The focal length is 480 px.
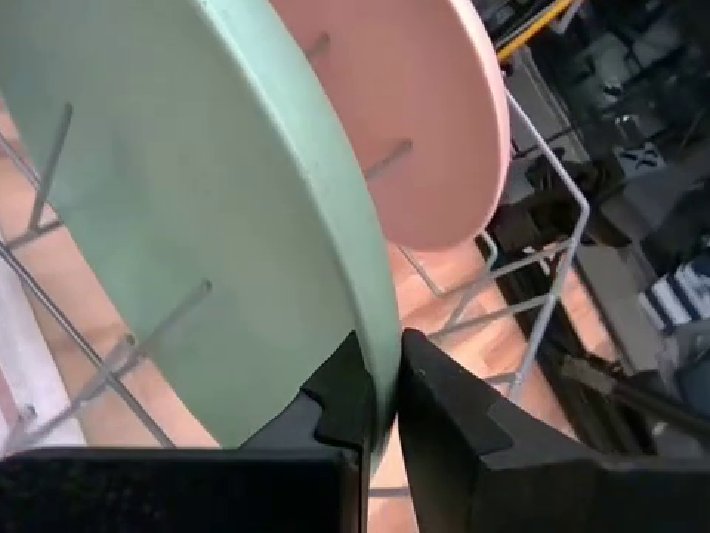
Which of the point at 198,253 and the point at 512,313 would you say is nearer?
the point at 198,253

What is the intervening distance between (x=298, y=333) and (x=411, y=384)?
0.055 m

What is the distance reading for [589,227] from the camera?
0.454m

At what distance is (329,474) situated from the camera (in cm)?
3.4

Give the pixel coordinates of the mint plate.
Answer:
(187,193)

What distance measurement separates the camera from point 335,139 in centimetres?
7.9

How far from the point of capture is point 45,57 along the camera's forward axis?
5.63 inches

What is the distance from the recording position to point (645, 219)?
0.440 metres

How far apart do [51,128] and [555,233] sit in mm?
456

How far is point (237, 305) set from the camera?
151 millimetres

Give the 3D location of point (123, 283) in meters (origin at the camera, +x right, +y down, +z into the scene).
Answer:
(-0.095, 0.007, 0.190)

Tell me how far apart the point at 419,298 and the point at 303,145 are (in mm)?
389

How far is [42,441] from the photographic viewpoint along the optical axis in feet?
0.733

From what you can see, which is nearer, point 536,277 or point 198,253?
point 198,253

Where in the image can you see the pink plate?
[423,119]

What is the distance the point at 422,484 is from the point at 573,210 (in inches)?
17.04

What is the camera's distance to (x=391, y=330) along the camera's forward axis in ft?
0.284

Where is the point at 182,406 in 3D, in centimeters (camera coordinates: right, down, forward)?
(-10.2, 8.3, 27.6)

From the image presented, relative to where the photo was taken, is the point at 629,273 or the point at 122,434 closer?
the point at 122,434
